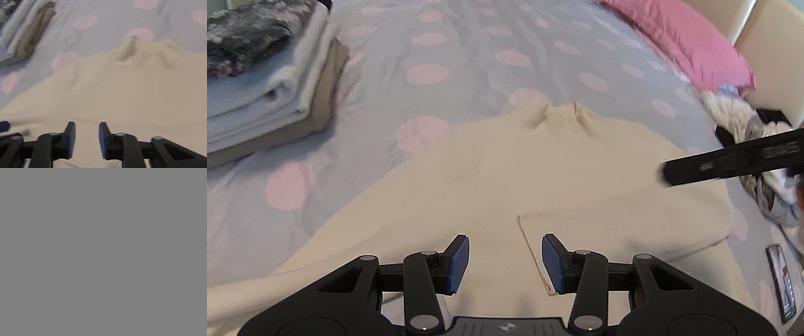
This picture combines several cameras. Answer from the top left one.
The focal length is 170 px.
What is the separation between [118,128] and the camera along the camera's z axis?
28.4cm

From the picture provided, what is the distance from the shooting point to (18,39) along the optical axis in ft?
1.41

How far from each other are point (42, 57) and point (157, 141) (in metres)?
0.43

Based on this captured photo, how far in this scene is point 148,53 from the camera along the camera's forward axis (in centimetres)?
34.9

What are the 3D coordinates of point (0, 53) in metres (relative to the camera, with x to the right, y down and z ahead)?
(-0.276, -0.084, 0.402)

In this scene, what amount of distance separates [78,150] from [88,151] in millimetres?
19

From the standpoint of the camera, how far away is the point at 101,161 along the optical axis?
25.9 centimetres

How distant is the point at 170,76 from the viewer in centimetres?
30.8

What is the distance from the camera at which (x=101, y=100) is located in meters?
0.33

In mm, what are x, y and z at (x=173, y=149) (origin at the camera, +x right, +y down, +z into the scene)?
(37, 33, 80)

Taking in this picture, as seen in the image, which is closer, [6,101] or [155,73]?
[155,73]

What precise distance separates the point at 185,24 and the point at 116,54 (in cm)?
18.7

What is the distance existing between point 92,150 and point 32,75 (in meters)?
0.26

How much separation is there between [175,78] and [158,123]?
0.299 feet

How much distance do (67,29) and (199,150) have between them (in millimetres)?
450

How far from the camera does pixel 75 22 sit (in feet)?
1.63

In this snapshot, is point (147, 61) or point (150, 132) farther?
point (147, 61)

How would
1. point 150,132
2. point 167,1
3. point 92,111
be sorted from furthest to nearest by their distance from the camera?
1. point 167,1
2. point 92,111
3. point 150,132

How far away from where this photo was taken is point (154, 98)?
0.971ft

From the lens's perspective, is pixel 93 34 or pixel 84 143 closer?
pixel 84 143

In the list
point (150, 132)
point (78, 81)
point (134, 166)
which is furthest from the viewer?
point (78, 81)

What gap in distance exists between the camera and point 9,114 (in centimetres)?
38.3

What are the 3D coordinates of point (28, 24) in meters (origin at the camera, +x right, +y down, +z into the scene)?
(-0.226, -0.185, 0.471)
